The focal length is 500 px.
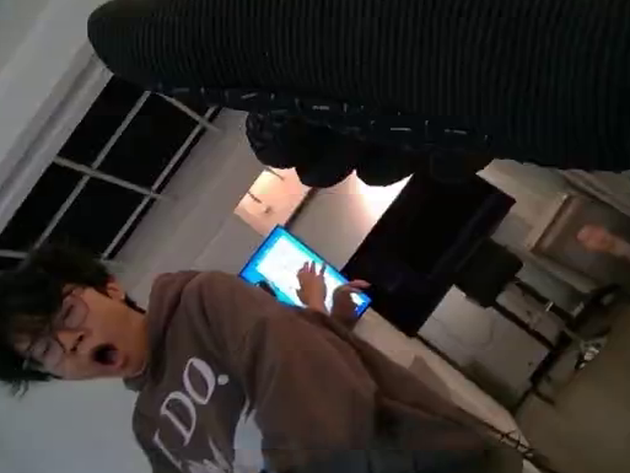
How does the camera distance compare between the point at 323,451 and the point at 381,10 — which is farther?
the point at 323,451

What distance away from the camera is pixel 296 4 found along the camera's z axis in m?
0.068

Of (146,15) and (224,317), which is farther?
(224,317)

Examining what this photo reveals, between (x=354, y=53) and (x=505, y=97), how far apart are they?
20 millimetres

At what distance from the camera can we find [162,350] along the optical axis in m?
0.781

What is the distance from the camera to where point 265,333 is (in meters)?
0.677

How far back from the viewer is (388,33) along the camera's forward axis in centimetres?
6.3

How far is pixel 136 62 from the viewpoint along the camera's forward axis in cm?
8.4

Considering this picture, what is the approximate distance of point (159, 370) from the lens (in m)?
0.787

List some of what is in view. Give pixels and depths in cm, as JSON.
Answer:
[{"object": "brown hoodie", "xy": [291, 394], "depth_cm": 62.7}]

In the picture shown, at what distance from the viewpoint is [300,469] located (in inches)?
23.62

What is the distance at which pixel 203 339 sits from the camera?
732 millimetres

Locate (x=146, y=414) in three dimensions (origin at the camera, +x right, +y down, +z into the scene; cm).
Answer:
(-27.0, 28.6, 80.1)

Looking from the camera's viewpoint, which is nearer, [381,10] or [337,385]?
[381,10]

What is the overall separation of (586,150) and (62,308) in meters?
0.810

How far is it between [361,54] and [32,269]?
0.833m

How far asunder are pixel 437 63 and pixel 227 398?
2.274 feet

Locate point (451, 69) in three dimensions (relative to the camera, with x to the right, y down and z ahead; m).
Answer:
(0.017, -0.021, 0.061)
